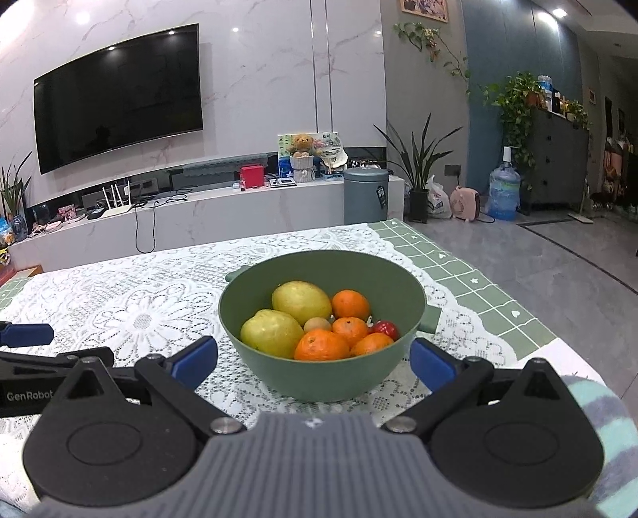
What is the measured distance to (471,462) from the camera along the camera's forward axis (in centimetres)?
4.1

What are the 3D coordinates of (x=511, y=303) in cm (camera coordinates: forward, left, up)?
(37.5, -29.6, -5.3)

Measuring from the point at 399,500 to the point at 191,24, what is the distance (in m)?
2.028

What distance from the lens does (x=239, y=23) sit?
1352 mm

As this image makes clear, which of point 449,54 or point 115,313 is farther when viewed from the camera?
point 449,54

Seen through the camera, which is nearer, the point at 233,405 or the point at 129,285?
the point at 233,405

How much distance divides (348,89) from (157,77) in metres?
1.214

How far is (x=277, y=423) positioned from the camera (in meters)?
0.055

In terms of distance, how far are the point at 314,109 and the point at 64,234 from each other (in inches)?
70.74

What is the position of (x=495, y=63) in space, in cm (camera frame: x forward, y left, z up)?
(175.3, -155.2, 175.7)

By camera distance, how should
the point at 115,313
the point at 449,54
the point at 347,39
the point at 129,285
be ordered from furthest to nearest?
the point at 449,54 → the point at 347,39 → the point at 129,285 → the point at 115,313

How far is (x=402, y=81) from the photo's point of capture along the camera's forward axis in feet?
5.744

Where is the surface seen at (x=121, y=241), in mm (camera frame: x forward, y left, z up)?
(1511, 1149, 158)

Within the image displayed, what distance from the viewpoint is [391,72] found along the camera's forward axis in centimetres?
171.1

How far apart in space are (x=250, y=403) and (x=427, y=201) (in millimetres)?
1964

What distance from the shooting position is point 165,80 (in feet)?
4.370

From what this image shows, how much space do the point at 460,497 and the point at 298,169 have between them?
1.856 m

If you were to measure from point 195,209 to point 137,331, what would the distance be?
1.344 m

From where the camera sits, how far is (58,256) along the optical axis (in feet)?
4.658

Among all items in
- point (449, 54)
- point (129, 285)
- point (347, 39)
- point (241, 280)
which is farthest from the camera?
point (449, 54)

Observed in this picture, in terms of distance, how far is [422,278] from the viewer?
1.508 ft

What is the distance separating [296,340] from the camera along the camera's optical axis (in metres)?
0.271
